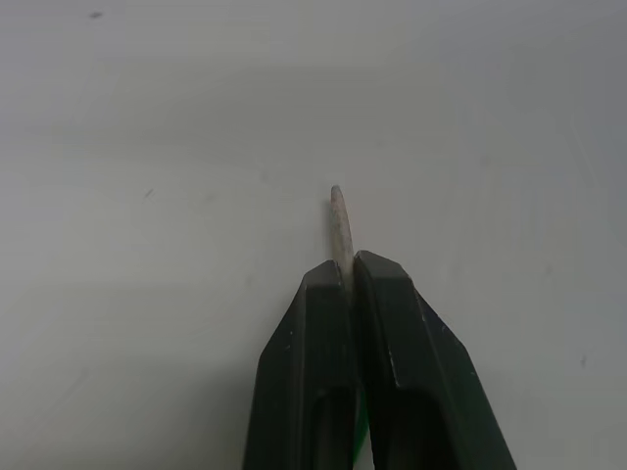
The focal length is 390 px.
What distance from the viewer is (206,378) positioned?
9.3cm

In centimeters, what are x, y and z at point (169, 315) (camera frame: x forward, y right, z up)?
(10.1, -3.7, -2.1)

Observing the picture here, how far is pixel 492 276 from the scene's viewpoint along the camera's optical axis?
10.8 cm

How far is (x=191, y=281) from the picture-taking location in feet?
0.346

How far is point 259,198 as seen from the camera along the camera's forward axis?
0.118 m

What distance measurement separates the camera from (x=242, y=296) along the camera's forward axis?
0.103 metres

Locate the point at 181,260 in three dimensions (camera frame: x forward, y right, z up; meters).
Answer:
(0.108, -0.036, -0.008)

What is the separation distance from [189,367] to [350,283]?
44mm

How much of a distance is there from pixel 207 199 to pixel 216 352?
0.152ft

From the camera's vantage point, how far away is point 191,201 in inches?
4.63

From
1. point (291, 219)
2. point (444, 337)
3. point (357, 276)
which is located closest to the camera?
point (444, 337)

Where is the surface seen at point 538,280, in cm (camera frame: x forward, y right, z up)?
(10.8, 6.4, -1.3)

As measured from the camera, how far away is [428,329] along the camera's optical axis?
0.066 m

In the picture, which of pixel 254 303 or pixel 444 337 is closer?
pixel 444 337

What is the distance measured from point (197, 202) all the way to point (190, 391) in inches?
2.13

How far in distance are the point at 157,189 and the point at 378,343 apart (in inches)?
3.43

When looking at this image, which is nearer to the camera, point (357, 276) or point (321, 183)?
point (357, 276)

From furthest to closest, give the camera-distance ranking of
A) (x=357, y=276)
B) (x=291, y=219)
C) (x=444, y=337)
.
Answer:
(x=291, y=219)
(x=357, y=276)
(x=444, y=337)

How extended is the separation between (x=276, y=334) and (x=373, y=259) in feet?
0.100

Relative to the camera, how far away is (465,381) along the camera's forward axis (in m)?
0.060

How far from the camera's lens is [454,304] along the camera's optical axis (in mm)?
104

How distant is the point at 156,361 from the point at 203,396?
0.050 ft
